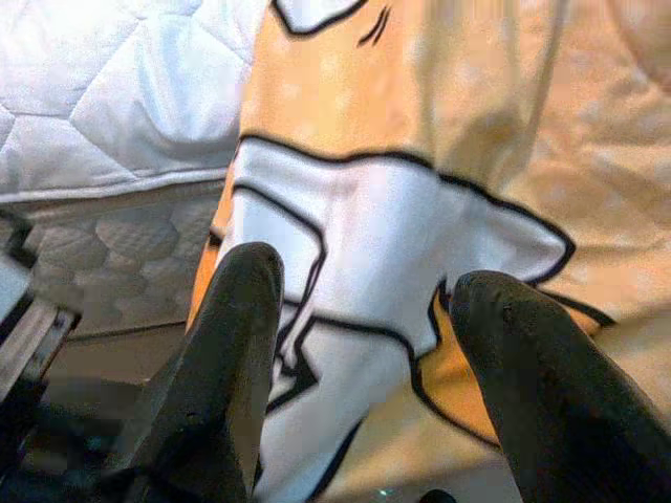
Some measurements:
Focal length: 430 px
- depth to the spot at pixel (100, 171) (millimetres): 303
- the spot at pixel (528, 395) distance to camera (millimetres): 74
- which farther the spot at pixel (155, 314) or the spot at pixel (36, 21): spot at pixel (155, 314)
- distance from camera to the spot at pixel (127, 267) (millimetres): 394
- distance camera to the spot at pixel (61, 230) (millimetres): 351
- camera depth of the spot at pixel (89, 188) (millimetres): 310
